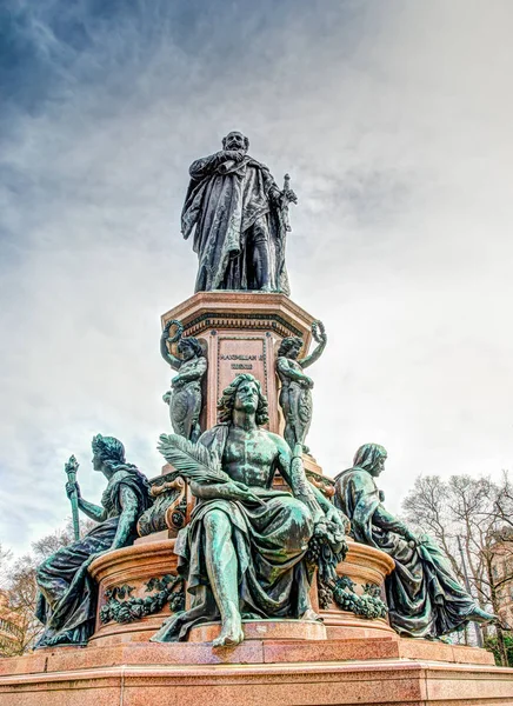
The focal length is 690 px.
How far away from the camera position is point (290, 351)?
877 cm

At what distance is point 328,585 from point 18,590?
25.8m

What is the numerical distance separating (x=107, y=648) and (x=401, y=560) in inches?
182

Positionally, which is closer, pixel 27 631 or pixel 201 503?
pixel 201 503

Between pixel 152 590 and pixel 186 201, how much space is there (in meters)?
6.72

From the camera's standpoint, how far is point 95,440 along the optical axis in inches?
355

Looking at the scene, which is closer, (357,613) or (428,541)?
(357,613)

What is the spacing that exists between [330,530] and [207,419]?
262 cm

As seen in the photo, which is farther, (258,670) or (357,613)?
(357,613)

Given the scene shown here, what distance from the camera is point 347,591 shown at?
6.99 meters

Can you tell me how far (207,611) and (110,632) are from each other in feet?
6.07

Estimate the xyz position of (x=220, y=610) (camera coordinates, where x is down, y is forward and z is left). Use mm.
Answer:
(1918, 5121, 268)

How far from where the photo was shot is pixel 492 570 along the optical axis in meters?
25.4

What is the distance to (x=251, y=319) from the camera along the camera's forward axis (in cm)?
904

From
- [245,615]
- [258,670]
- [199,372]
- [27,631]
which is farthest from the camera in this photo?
[27,631]

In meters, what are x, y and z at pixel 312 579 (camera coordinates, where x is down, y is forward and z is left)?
(1.97, 5.96, -0.49)

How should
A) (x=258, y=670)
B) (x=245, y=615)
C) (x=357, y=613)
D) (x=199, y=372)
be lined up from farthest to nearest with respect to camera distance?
(x=199, y=372) > (x=357, y=613) > (x=245, y=615) > (x=258, y=670)

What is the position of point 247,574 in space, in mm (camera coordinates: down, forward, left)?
(1813, 5613, 72)

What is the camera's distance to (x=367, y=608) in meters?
6.95

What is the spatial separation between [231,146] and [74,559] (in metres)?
6.87

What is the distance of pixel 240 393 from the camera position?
22.7ft

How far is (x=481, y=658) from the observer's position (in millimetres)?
6848

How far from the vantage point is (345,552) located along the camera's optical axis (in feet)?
20.2
